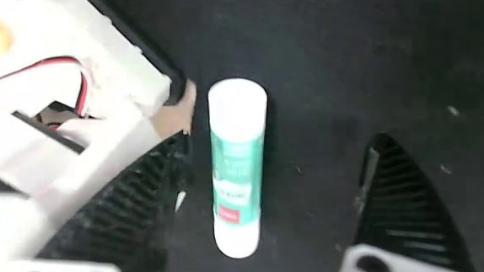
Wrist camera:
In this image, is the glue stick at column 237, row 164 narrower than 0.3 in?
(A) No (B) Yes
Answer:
(A)
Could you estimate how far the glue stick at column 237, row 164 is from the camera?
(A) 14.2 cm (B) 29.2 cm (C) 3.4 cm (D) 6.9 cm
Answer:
(A)
